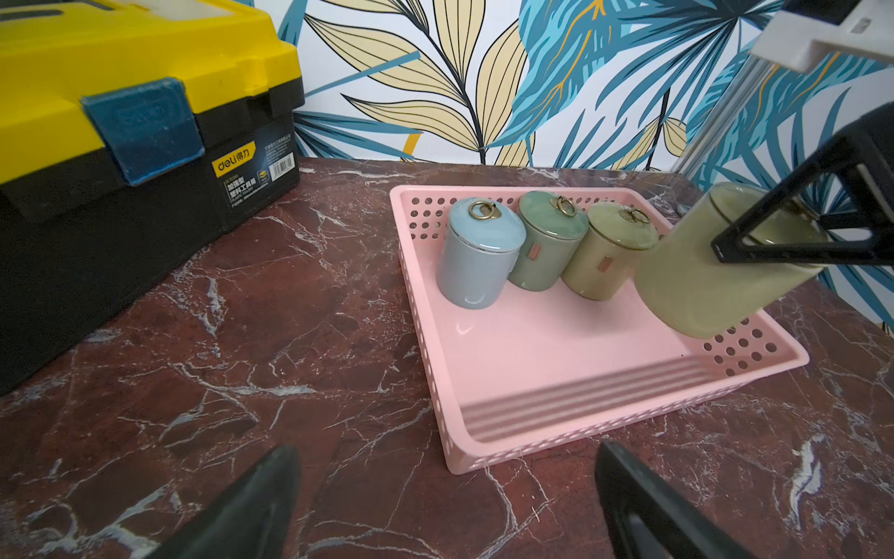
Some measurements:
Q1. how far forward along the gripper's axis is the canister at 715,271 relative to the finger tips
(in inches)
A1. 5.1 inches.

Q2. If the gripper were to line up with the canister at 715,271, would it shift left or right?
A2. Right.

